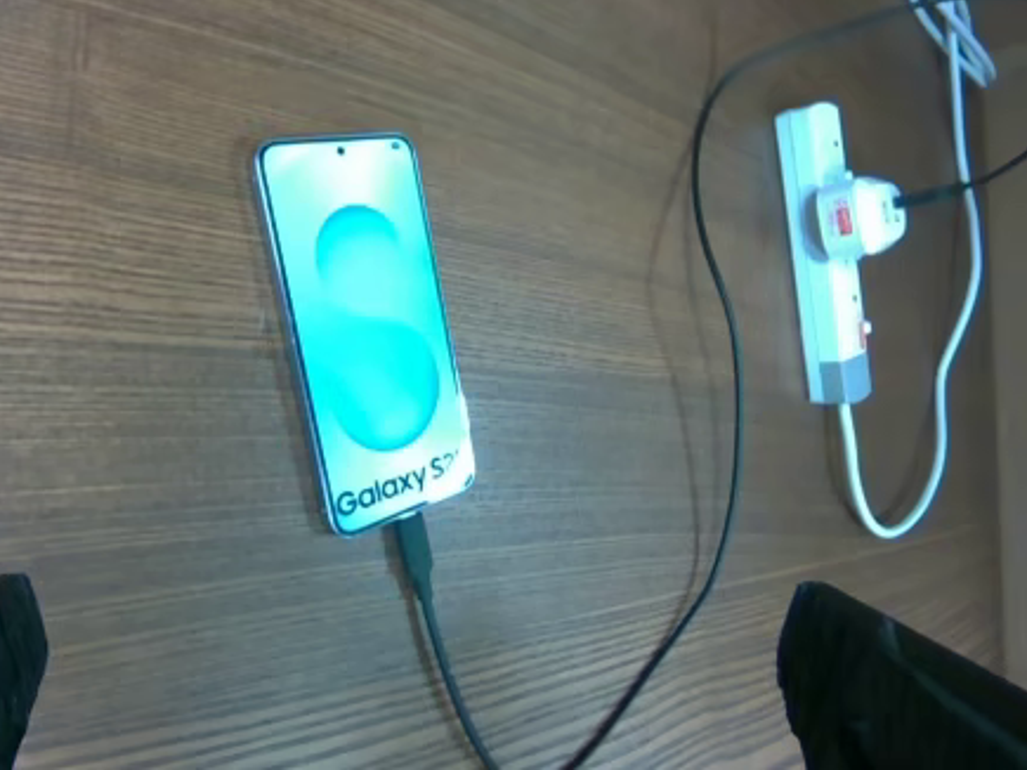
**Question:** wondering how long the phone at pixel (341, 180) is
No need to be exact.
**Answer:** Around 0.14 metres long.

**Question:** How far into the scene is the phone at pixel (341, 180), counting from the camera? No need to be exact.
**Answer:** Its depth is about 0.28 metres.

